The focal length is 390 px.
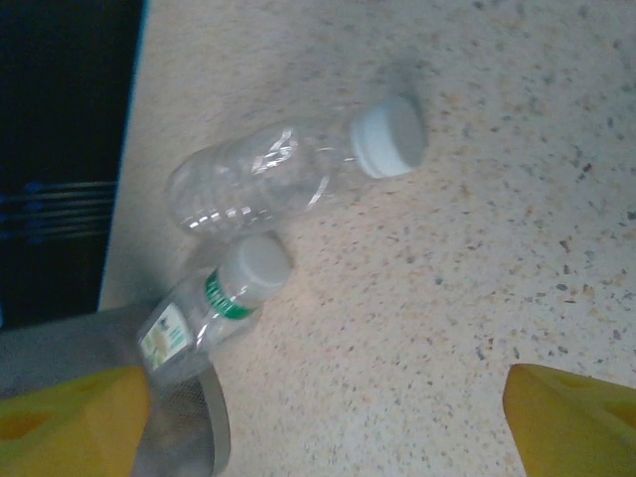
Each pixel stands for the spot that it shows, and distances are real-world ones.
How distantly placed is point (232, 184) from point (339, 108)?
69 millimetres

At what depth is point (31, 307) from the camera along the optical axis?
2.222 feet

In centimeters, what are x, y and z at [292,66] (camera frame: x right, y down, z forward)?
(-1.6, -10.2, 22.5)

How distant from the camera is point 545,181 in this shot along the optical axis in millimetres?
140

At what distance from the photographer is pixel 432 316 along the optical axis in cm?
18.6

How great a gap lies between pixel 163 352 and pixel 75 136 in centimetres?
31.1

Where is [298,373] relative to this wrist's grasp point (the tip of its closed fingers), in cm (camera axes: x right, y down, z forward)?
(-1.6, 5.9, 18.5)

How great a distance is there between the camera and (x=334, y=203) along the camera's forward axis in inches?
7.88

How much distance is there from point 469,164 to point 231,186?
0.12 meters

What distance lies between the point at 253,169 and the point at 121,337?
252mm

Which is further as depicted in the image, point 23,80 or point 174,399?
point 23,80

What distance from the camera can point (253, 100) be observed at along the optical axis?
258 mm

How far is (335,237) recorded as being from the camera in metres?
0.23

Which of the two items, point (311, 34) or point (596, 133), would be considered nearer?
point (596, 133)

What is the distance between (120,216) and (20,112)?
6.34 inches

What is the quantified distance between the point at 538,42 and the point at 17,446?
175mm

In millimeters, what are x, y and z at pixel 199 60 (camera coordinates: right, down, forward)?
(-93, -142, 300)

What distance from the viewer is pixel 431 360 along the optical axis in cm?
19.1

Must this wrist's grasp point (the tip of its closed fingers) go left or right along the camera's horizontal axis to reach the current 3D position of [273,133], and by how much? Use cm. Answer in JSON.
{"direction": "left", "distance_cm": 2.3}

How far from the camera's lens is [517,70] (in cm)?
14.0

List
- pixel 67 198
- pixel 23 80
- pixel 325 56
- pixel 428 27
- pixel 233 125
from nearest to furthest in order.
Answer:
1. pixel 428 27
2. pixel 325 56
3. pixel 233 125
4. pixel 23 80
5. pixel 67 198

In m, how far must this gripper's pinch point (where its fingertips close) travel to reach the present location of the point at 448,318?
0.10

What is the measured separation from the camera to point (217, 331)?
27.2 centimetres

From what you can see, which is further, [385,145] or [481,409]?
[481,409]

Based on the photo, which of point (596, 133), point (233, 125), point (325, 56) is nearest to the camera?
point (596, 133)

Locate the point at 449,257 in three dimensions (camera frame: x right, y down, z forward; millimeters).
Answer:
(58, 7, 173)

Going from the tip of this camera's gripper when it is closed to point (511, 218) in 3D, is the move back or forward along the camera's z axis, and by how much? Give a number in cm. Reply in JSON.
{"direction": "forward", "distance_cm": 5.8}
